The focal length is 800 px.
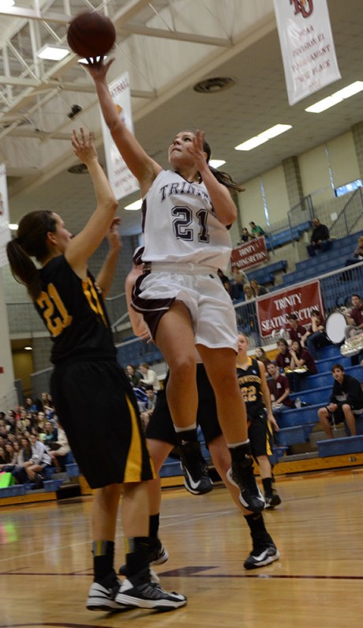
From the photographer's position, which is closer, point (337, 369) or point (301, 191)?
point (337, 369)

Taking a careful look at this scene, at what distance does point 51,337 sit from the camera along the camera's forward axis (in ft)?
9.91

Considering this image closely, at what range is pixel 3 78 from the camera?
49.2ft

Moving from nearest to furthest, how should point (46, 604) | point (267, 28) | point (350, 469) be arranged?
point (46, 604), point (350, 469), point (267, 28)

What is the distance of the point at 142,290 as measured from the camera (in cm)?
328

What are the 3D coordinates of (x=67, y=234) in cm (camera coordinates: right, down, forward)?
(-44, -31, 313)

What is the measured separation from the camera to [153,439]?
379 centimetres

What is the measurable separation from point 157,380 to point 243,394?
8779 mm

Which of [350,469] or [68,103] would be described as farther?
[68,103]

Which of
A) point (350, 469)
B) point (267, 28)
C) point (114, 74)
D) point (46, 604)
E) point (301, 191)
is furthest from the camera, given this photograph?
point (301, 191)

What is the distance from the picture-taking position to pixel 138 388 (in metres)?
15.0

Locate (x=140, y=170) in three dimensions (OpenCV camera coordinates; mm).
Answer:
(-181, -627, 3512)

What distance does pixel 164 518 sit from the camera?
6.91m

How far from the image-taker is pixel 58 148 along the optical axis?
1906 cm

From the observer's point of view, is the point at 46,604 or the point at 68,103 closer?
the point at 46,604

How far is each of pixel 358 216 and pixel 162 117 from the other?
5434 mm

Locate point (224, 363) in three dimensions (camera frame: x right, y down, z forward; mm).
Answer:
(172, 198, 3209)

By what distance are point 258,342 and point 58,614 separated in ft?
40.3

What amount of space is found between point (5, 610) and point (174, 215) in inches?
66.0

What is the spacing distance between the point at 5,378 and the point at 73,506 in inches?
433

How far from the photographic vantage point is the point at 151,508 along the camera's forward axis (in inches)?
138

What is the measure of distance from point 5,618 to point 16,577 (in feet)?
4.11

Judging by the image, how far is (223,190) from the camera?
3281 millimetres
